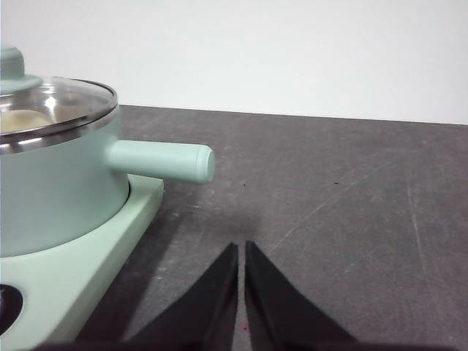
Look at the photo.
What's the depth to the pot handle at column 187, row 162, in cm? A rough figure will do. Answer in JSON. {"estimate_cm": 25}
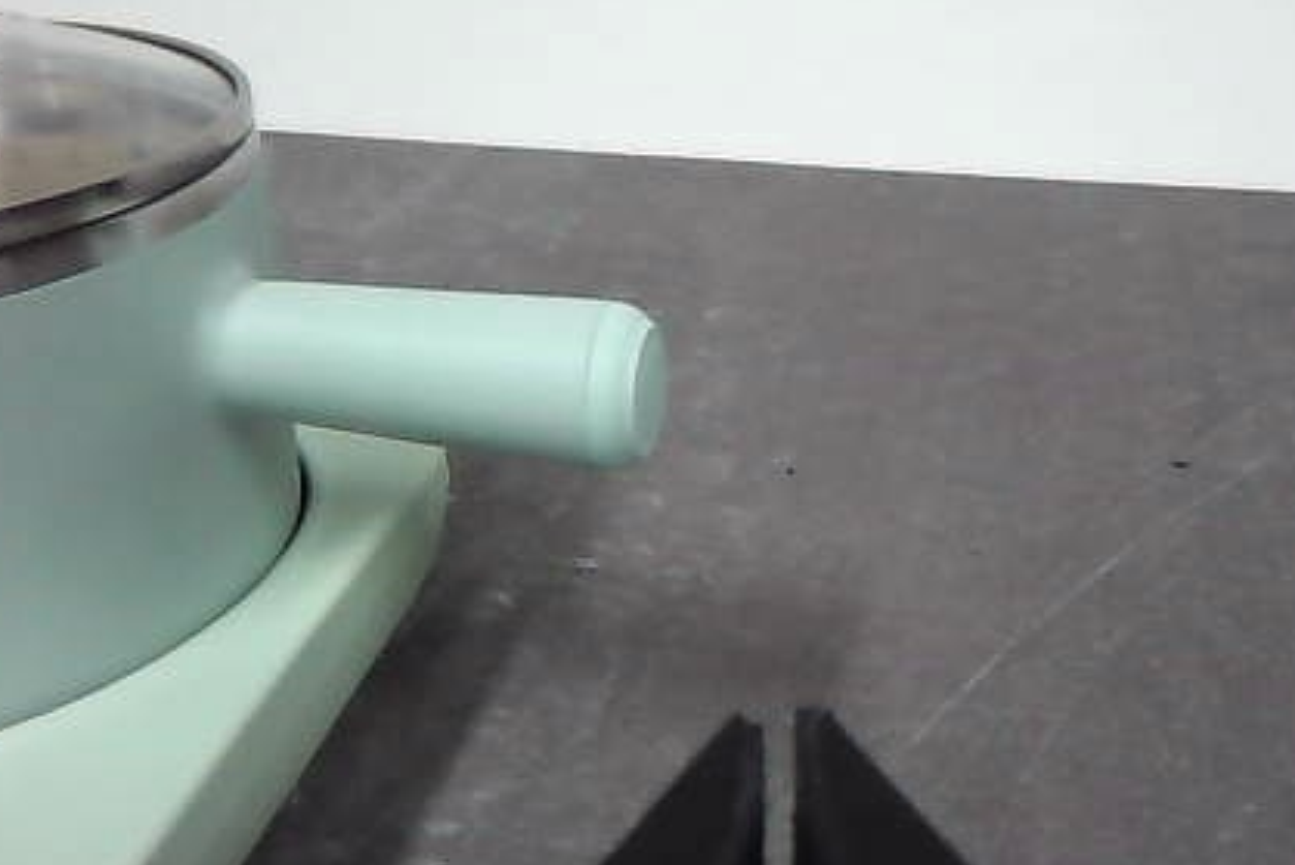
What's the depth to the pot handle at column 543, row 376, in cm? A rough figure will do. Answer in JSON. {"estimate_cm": 25}
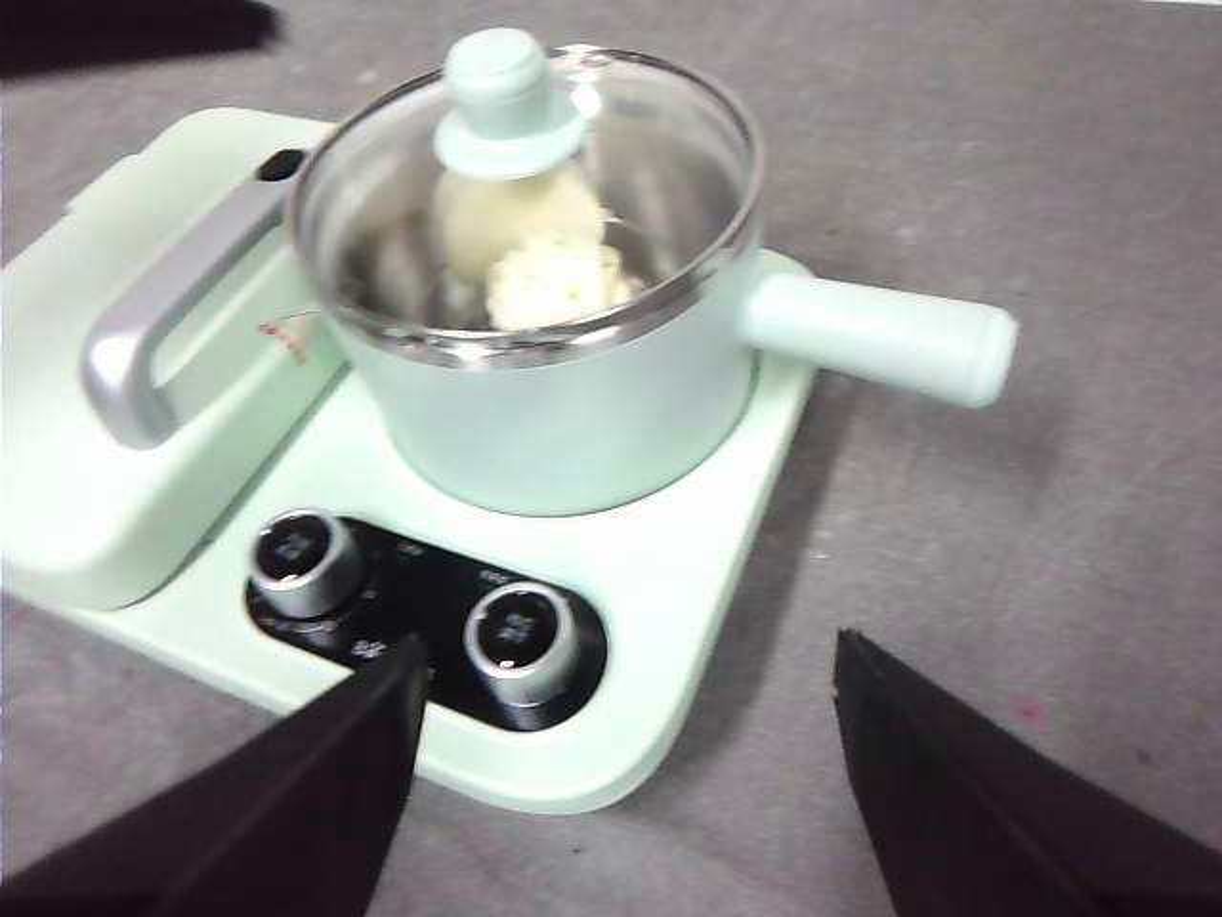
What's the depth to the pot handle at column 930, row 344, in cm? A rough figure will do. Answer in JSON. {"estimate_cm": 26}
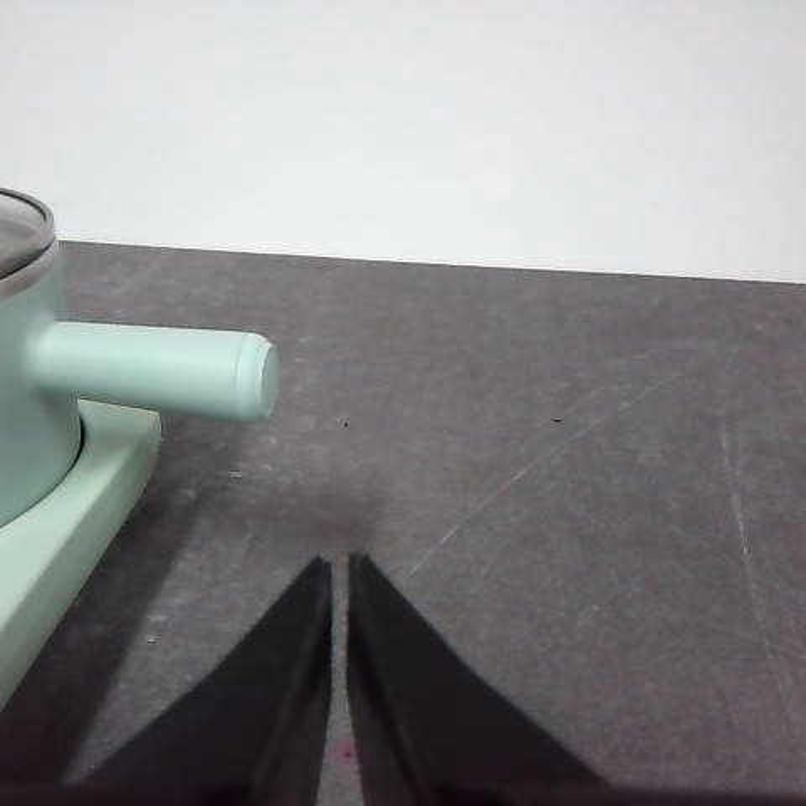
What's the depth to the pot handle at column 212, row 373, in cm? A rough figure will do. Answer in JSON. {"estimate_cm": 25}
